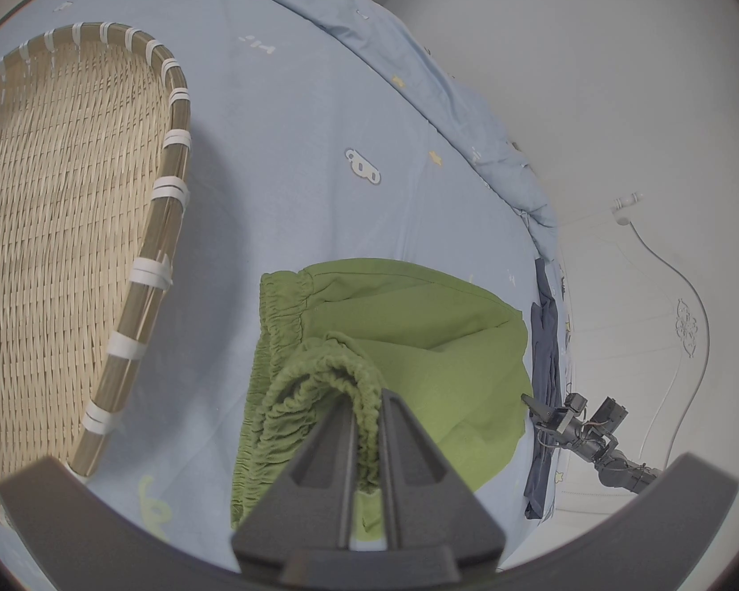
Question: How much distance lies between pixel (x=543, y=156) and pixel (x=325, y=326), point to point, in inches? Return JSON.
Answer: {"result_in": 71.2}

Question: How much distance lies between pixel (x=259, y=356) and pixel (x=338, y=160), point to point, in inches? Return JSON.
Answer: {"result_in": 7.9}

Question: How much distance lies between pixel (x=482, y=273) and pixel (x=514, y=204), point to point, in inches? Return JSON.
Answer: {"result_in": 16.1}

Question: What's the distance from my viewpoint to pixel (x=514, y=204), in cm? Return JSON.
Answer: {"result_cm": 59.7}

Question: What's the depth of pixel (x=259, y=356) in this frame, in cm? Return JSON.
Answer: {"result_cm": 13.9}

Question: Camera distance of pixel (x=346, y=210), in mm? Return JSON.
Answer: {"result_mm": 211}

